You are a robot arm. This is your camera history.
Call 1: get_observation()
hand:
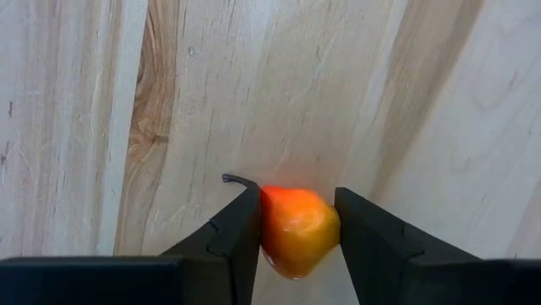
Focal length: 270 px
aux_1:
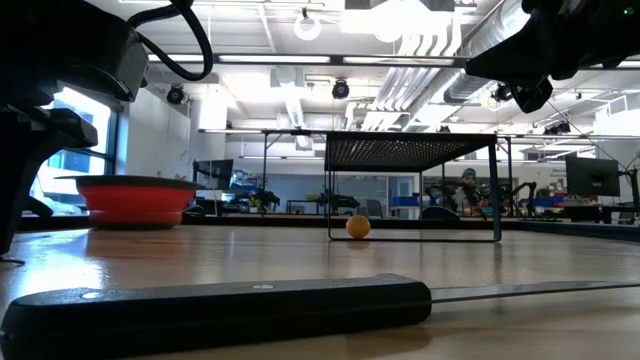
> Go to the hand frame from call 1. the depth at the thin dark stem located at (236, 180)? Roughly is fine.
4 inches
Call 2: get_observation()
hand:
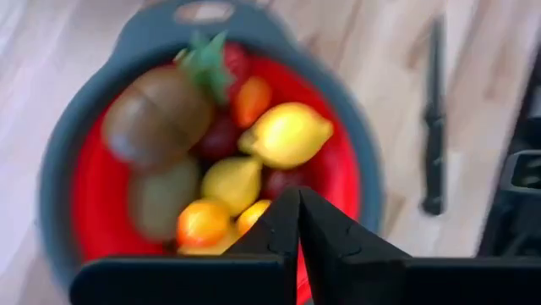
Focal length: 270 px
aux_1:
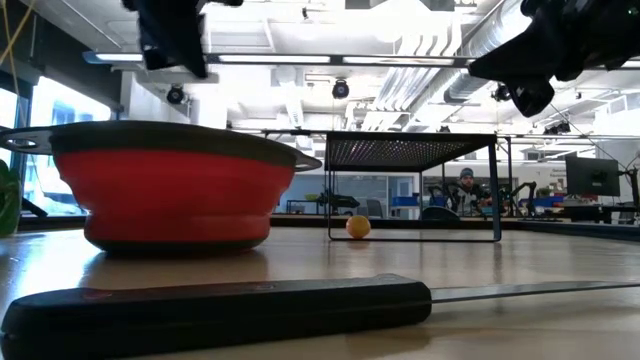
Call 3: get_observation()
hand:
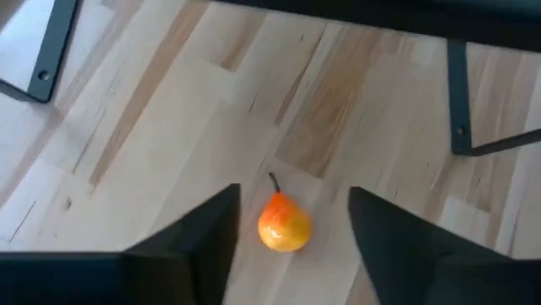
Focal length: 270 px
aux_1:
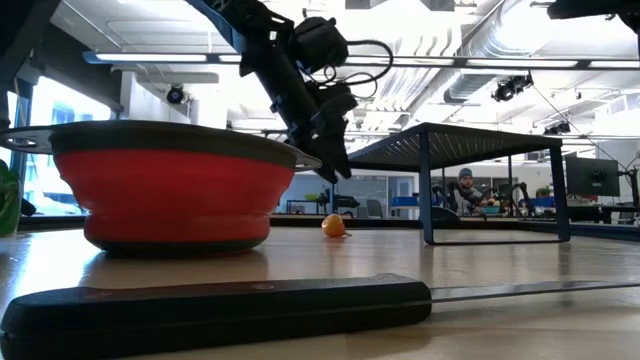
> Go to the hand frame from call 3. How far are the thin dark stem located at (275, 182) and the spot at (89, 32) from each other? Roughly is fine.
7 inches
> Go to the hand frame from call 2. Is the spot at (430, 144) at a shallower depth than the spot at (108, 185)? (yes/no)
no
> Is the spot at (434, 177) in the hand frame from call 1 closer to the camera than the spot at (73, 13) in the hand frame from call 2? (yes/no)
yes
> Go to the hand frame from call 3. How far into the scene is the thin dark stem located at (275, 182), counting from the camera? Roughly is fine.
7 inches
